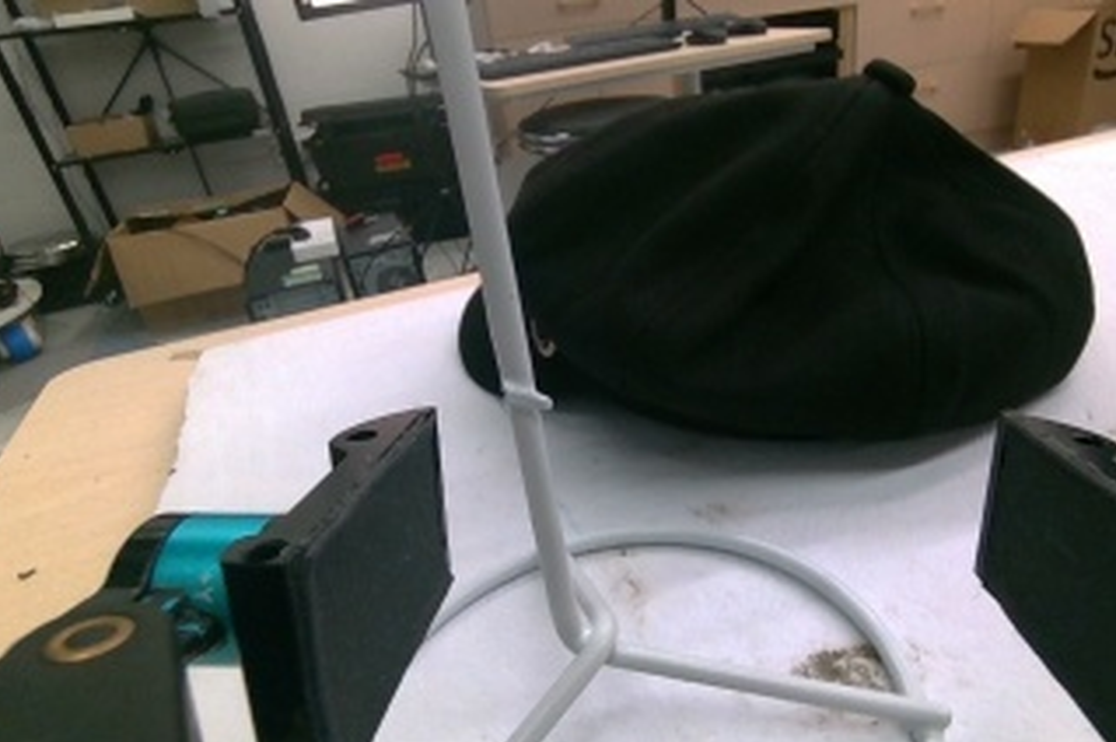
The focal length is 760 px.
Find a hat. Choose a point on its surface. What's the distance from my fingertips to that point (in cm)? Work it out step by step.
Where the fingertips would meet: pixel (705, 470), depth ~ 11.4 cm
Hat: pixel (802, 274), depth ~ 25.1 cm
Forward = object depth - fingertip depth = 25.1 - 11.4 = 13.7 cm
Right of the fingertips ~ 4.4 cm
Down from the fingertips ~ -5.6 cm
Distance = sqrt(forward**2 + right**2 + down**2) = sqrt(13.7**2 + 4.4**2 + (-5.6)**2) = 15.4 cm
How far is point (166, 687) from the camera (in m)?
0.055
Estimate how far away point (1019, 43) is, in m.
2.743
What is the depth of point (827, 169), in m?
0.255
